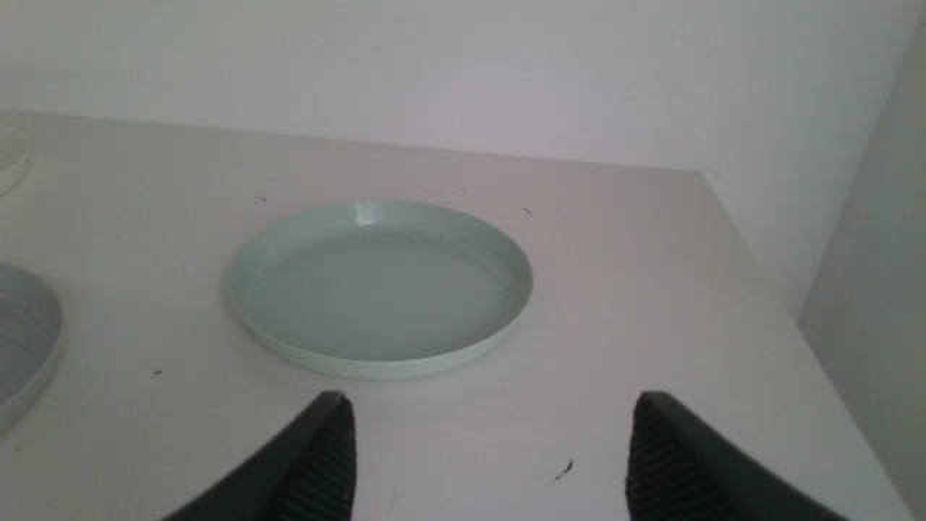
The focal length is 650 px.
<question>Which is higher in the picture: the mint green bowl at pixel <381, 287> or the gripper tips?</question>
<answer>The mint green bowl at pixel <381, 287> is higher in the picture.</answer>
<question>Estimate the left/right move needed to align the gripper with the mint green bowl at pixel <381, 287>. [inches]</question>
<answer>Close to 2.3 in left.</answer>
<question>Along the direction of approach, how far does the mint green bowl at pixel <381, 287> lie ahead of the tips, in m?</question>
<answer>0.285 m ahead.</answer>
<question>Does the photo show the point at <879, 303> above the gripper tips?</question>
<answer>Yes.</answer>
